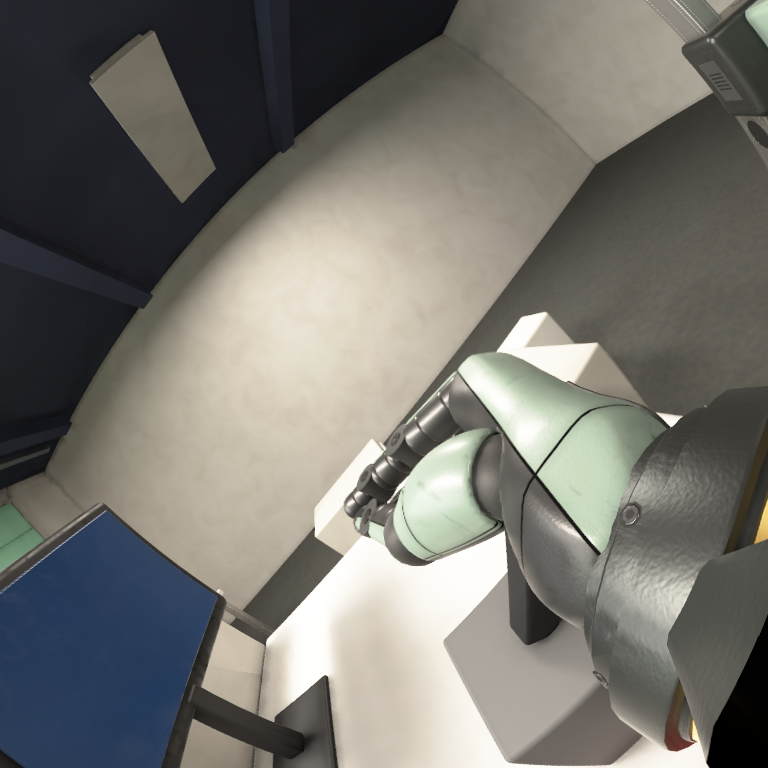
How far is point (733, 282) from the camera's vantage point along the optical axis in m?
1.191

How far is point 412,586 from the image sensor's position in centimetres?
59.2

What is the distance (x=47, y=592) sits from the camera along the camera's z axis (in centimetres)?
32.9

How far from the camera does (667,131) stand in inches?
112.79

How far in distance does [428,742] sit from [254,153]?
4516 mm

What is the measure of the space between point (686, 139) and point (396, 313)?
3741mm

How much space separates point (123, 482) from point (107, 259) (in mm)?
2639

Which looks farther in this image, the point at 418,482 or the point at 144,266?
the point at 144,266

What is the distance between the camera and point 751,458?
3.0 centimetres

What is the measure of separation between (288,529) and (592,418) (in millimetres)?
4530

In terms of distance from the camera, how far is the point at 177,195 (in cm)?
267.8

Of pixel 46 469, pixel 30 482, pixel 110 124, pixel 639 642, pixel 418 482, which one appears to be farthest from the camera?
pixel 46 469

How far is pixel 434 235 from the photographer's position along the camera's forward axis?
4249 mm

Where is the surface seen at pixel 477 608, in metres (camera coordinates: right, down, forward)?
(0.072, 0.172, 0.252)

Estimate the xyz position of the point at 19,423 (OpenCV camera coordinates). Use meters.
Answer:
(-3.589, 0.389, 2.526)

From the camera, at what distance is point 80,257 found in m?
2.209

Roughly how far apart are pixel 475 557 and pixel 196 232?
436.5 cm

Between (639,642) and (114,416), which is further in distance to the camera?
(114,416)

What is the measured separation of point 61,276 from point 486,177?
4732 millimetres

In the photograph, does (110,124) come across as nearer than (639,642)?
No

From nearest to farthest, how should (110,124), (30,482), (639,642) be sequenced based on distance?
(639,642)
(110,124)
(30,482)

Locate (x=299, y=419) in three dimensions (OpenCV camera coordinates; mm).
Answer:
(-921, 387, 4083)

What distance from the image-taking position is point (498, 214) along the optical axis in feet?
14.379
